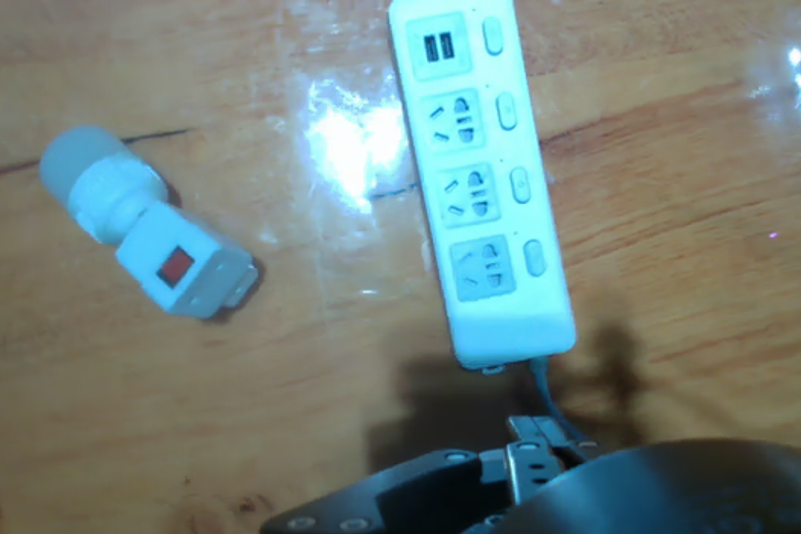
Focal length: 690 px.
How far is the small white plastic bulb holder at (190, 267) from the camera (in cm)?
36.2
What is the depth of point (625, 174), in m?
0.423
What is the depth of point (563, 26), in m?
0.418
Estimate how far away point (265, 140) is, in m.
0.413
